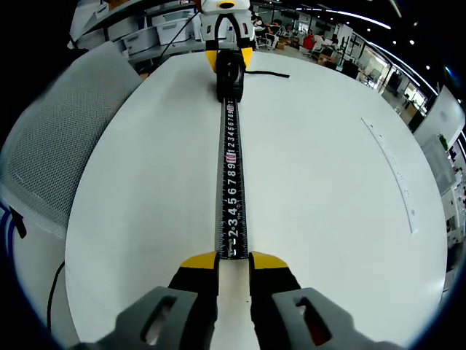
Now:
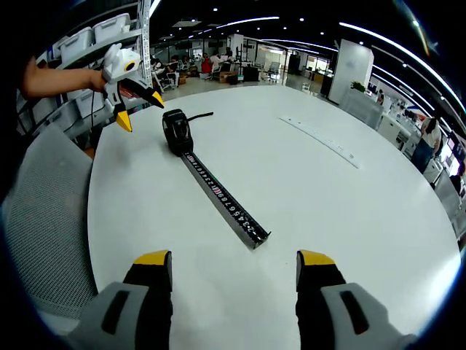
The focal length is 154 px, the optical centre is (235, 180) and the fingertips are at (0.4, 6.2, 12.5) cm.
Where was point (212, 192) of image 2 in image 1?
[223, 157]
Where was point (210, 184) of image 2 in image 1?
[229, 147]
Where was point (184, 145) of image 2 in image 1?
[231, 92]
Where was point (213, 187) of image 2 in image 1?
[231, 151]
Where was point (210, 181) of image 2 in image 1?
[232, 143]
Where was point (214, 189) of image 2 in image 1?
[229, 155]
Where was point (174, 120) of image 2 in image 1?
[226, 59]
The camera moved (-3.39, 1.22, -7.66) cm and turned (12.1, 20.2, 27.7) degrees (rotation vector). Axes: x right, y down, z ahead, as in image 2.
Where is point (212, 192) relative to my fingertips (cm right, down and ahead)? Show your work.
Match in image 1: (223, 157)
Lens distortion: small
With the camera's turn undone = (223, 157) rotated by (-12.1, -20.2, -27.7) degrees = (164, 211)
Disparity in x = 164 - 212 = -48 px
Pixels from centre = 164 - 235 = -71 px
Depth = (focal length · move right - pixels from centre · move ahead) / disparity = (154 · (-3.39) - (-71) · (-7.66)) / (-48) = (-522.06 - 543.86) / (-48) = -1065.92 / (-48) = 22.2 cm
Right of the camera = (x - centre x) · depth / focal length = (212 - 235) · 22.2 / 154 = -3.3 cm
Down from the camera = (y - centre y) · depth / focal length = (192 - 180) · 22.2 / 154 = 1.7 cm
Offset = (right, down, depth) - fingertips = (-3.3, 1.7, 22.2) - (0.4, 6.2, 12.5) = (-3.7, -4.5, 9.7) cm
Would the fingertips close on that exact spot? no
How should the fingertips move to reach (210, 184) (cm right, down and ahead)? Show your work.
Match in image 1: (229, 147)
Lens distortion: small
With the camera's turn undone = (229, 147) rotated by (-12.1, -20.2, -27.7) degrees = (166, 198)
Disparity in x = 166 - 210 = -44 px
Pixels from centre = 166 - 235 = -69 px
Depth = (focal length · move right - pixels from centre · move ahead) / disparity = (154 · (-3.39) - (-69) · (-7.66)) / (-44) = (-522.06 - 528.54) / (-44) = -1050.6 / (-44) = 23.9 cm
Right of the camera = (x - centre x) · depth / focal length = (210 - 235) · 23.9 / 154 = -3.9 cm
Down from the camera = (y - centre y) · depth / focal length = (184 - 180) · 23.9 / 154 = 0.6 cm
Offset = (right, down, depth) - fingertips = (-3.9, 0.6, 23.9) - (0.4, 6.2, 12.5) = (-4.3, -5.6, 11.4) cm
Would the fingertips close on that exact spot? no
